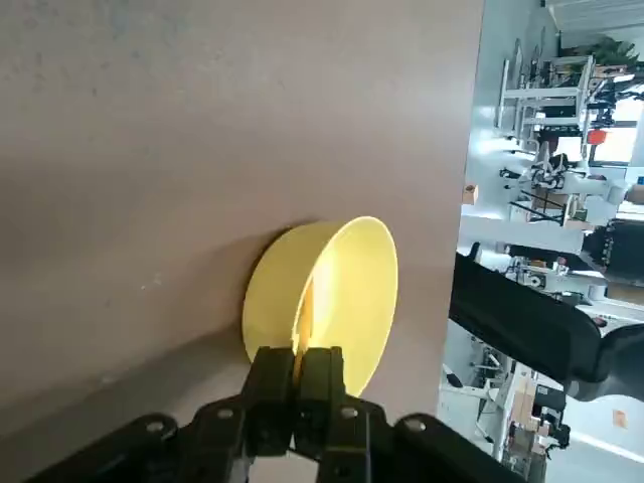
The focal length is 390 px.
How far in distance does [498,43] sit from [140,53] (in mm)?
4166

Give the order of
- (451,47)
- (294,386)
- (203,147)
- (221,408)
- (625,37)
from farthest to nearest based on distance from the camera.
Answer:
(625,37) → (451,47) → (203,147) → (294,386) → (221,408)

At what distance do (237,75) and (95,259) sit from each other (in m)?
0.104

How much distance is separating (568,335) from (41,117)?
0.780m

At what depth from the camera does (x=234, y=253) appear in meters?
0.200

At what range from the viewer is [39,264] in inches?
4.98

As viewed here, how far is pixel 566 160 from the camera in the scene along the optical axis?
15.686 ft

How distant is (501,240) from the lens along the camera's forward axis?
1.993 metres

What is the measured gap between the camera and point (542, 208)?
4.878m

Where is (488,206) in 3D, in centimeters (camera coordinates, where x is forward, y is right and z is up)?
(422.0, 177.6, 42.3)

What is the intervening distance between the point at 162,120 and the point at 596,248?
2.013 metres

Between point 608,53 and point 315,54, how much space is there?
633.1 cm

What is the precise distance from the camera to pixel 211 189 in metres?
0.181

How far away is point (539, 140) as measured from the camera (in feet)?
15.999

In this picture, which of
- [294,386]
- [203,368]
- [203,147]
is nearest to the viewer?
[294,386]

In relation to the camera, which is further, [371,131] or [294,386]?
[371,131]

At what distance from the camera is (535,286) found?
1922 millimetres

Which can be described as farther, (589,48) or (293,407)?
(589,48)

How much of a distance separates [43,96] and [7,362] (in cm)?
8.5

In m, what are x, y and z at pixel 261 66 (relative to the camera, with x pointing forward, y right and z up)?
(0.195, -0.032, 0.090)

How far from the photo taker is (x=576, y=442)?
4.263 meters

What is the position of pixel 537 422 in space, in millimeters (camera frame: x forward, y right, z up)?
(2191, 1208, -1003)

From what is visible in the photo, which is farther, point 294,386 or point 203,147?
point 203,147
